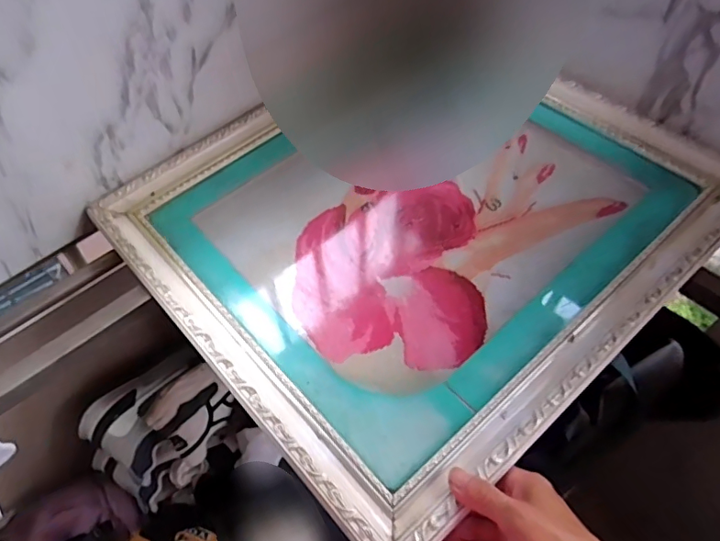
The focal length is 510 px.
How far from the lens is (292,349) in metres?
0.46

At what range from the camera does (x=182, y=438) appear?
2.146ft

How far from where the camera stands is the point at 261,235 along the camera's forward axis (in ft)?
1.86

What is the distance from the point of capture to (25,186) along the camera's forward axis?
0.48 meters

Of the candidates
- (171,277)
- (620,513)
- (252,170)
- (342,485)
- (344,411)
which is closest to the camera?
(342,485)

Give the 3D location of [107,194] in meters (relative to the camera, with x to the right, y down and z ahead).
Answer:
(-0.276, -0.083, 0.544)

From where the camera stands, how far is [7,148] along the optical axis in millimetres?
453

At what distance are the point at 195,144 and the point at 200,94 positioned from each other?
5.8cm

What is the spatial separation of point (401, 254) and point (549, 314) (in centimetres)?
15.0

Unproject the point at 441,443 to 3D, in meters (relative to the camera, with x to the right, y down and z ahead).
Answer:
(0.064, 0.137, 0.408)

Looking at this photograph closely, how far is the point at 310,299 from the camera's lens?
496 mm

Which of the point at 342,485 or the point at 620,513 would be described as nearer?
the point at 342,485

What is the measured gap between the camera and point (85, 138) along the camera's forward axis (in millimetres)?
500

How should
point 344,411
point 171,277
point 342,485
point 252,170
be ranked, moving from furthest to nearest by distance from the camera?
point 252,170
point 171,277
point 344,411
point 342,485

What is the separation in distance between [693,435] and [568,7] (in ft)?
2.10

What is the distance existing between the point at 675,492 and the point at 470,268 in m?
0.70

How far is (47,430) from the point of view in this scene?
70.1cm

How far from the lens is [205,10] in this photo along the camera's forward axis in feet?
1.71

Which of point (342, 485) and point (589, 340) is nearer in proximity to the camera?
point (342, 485)

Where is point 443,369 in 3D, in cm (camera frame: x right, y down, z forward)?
(7.2, 8.8, 45.7)

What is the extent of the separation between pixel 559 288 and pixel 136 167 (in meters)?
0.46

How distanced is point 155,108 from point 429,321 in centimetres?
36.4

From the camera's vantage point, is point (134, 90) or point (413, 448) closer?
point (413, 448)
